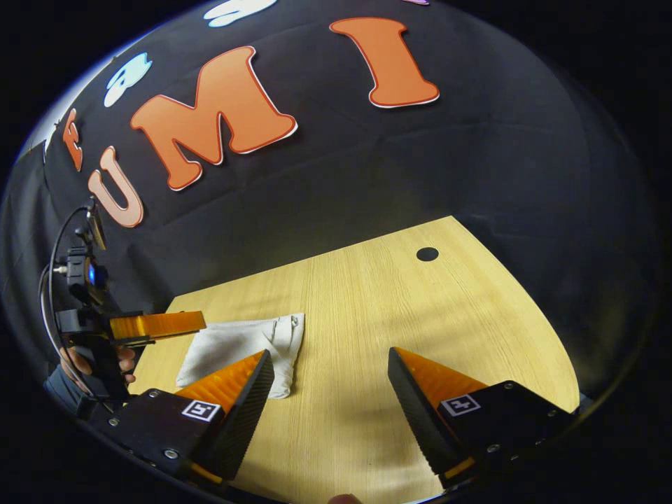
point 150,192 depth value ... 43.6 cm.
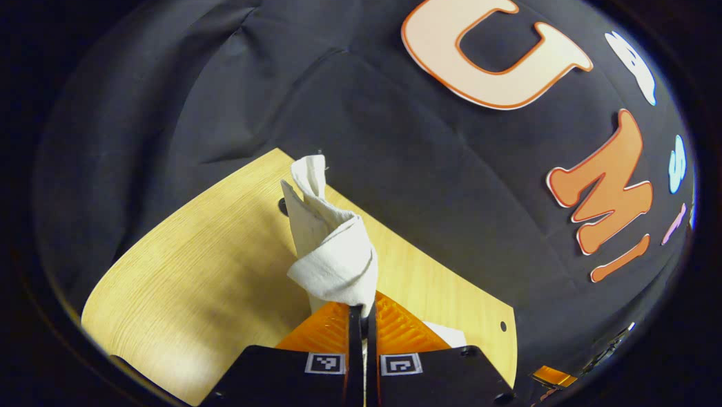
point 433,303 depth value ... 50.3 cm.
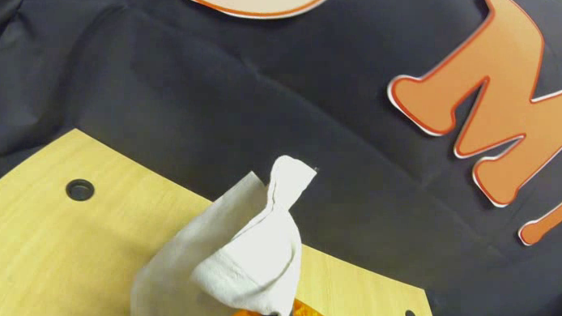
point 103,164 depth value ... 48.3 cm.
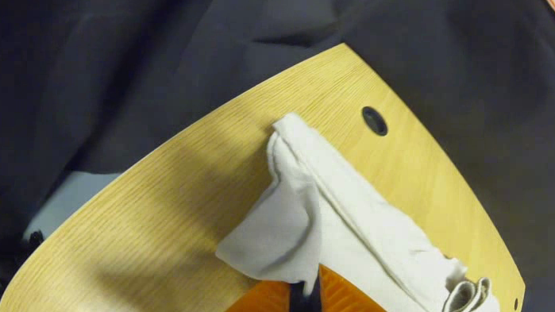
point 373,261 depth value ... 23.3 cm.
